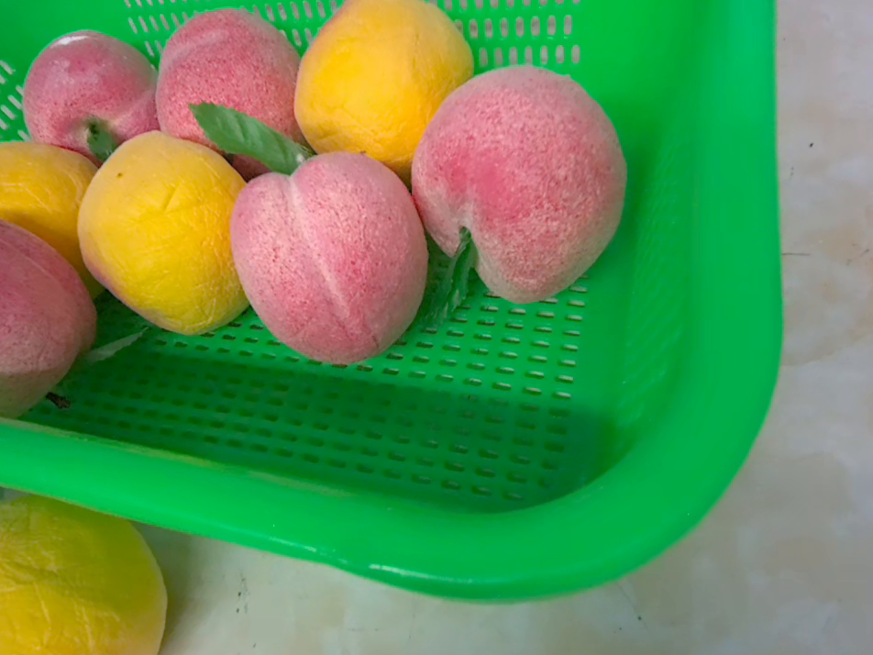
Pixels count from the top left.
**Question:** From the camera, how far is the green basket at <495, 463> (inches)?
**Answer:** 9.2 in

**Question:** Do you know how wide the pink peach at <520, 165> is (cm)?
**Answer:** 7.5 cm

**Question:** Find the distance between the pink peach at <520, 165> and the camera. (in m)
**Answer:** 0.209 m

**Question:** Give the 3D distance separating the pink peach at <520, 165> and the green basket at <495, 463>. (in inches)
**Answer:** 3.9 in

